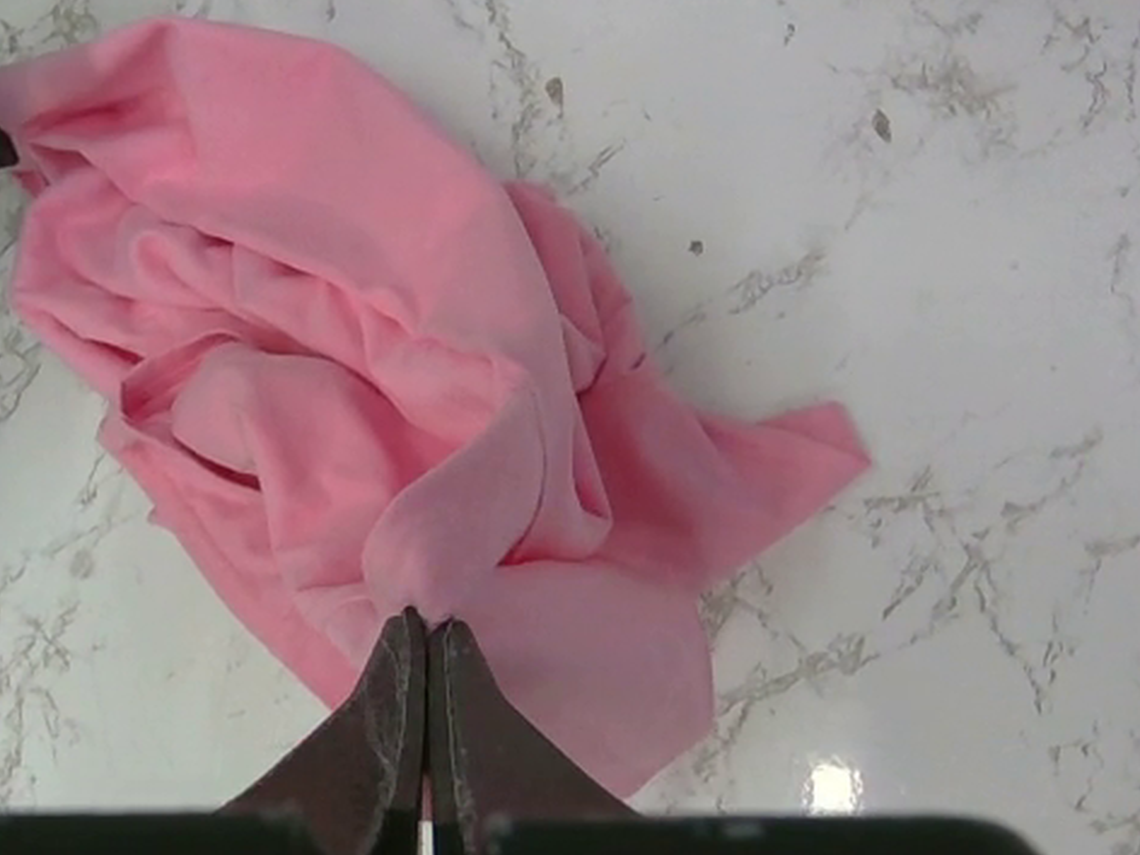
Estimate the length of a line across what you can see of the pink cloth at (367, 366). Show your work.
Actual span ≈ 18.3 cm
Opposite edges: (210, 581), (501, 184)
Span in pixels = √((501 − 210)² + (581 − 184)²) = 492 px
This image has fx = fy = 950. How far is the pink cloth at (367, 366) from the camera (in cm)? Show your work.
Depth = focal length × actual span ÷ span in pixels = 950 × 18.3 ÷ 492 = 35.3 cm
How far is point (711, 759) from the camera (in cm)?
32.1
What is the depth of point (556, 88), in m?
0.394
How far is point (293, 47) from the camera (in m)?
0.361
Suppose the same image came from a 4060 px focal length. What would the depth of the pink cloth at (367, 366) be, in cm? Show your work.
Depth = focal length × actual span ÷ span in pixels = 4060 × 18.3 ÷ 492 = 151.0 cm
